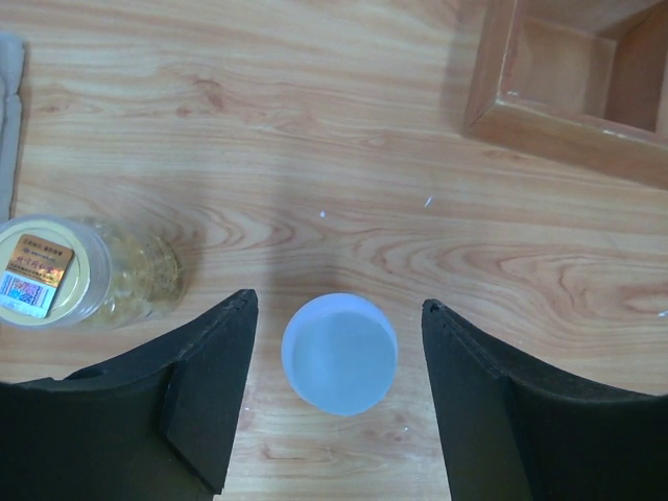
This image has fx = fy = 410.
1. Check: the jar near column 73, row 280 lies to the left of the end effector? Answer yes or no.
Yes
